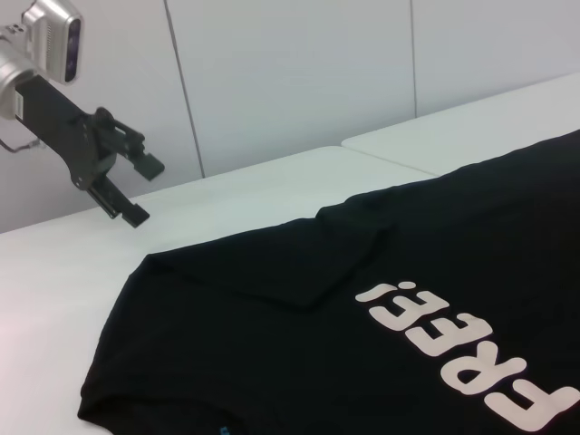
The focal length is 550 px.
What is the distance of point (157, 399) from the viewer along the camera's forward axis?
35.7cm

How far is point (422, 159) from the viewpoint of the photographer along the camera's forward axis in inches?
29.81

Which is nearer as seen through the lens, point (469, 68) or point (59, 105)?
point (59, 105)

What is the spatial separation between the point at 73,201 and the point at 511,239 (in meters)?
0.601

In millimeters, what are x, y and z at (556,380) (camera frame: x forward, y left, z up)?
(324, -153, -94)

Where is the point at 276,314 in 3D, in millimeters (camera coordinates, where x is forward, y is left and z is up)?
(432, 15, -75)

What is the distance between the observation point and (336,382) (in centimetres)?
34.7

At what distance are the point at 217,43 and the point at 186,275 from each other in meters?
0.437

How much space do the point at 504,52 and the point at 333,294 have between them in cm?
77.6

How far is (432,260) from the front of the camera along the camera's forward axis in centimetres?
47.9

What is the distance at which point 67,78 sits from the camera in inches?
20.75

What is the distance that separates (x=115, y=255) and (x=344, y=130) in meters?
0.490

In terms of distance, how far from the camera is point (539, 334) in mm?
365

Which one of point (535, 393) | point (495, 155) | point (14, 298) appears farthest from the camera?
point (495, 155)

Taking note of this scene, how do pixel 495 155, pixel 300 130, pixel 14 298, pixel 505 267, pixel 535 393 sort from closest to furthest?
pixel 535 393, pixel 505 267, pixel 14 298, pixel 495 155, pixel 300 130

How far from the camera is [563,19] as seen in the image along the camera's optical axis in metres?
1.052

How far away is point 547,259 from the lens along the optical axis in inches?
17.91

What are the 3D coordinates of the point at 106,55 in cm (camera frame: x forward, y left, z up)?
(76.5, 26.1, 22.6)

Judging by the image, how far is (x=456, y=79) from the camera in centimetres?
100.9

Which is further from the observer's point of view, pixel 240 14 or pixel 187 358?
pixel 240 14

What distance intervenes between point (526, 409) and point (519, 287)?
0.134m

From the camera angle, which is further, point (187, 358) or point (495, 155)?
point (495, 155)

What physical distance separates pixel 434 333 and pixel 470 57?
0.760 meters
